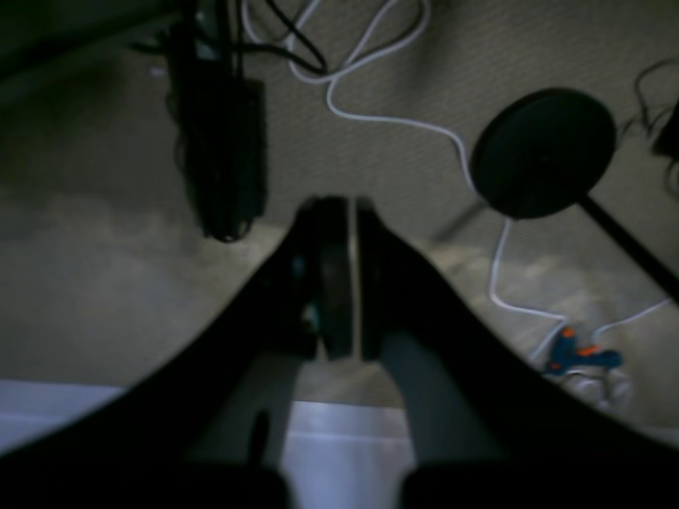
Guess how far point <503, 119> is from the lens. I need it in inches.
Roughly 21.5 in.

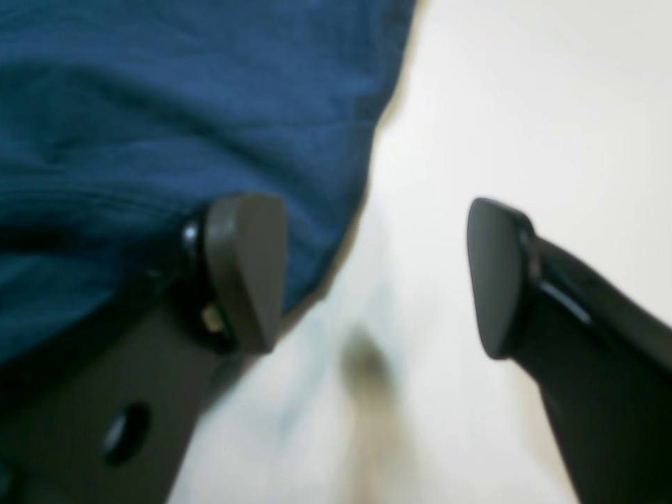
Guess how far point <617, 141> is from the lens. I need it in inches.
Roughly 5.9 in.

